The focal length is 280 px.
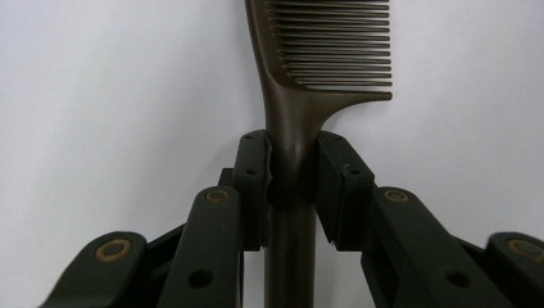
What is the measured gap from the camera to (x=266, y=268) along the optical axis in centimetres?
9.7

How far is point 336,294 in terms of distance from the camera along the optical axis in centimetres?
12.1

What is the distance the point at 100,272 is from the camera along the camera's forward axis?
52mm

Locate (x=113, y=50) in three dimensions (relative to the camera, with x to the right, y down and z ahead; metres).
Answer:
(-0.062, -0.041, 0.109)

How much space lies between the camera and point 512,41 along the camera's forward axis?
4.11 inches

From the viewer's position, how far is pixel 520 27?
0.104 meters

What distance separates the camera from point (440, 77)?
0.351 ft

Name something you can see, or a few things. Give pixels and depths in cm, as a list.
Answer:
- comb (302, 96): 8.6 cm

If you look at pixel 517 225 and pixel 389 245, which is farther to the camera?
pixel 517 225

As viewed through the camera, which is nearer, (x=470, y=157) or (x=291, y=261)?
(x=291, y=261)

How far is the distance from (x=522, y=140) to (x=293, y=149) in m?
0.095

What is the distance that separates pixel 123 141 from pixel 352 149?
90 millimetres

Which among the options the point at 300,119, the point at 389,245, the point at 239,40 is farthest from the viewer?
the point at 239,40

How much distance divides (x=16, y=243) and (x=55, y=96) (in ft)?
0.221

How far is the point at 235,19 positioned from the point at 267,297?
103 mm

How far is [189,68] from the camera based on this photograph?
0.109m

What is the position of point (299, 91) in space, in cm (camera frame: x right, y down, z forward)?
(0.8, -1.9, 8.5)

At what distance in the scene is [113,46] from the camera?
109mm
